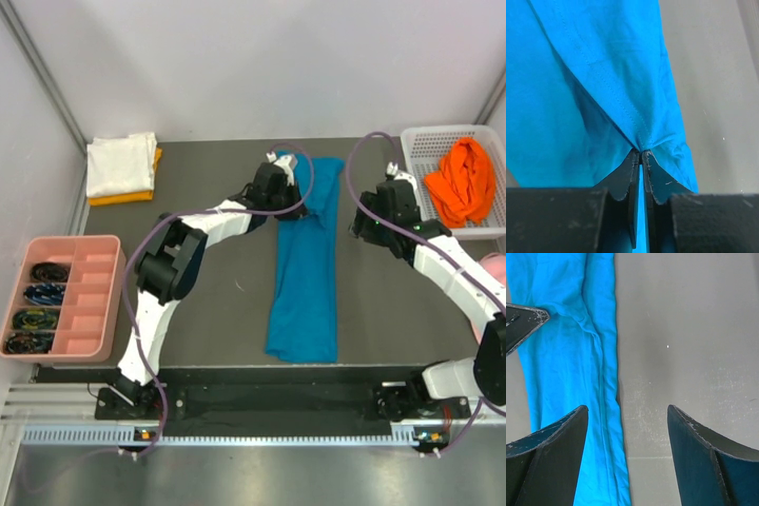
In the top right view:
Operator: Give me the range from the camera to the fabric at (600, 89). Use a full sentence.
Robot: From the lens, the fabric at (600, 89) is about 15.6 centimetres away.
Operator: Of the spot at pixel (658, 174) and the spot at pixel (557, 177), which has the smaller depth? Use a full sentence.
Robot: From the camera's viewpoint, the closer of the spot at pixel (658, 174) and the spot at pixel (557, 177) is the spot at pixel (658, 174).
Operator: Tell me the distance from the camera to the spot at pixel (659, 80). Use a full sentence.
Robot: The spot at pixel (659, 80) appears at a camera distance of 18.6 centimetres.
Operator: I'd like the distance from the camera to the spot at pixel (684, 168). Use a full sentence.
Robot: The camera is separated from the spot at pixel (684, 168) by 20.2 centimetres.
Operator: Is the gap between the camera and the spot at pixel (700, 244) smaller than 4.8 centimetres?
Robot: yes
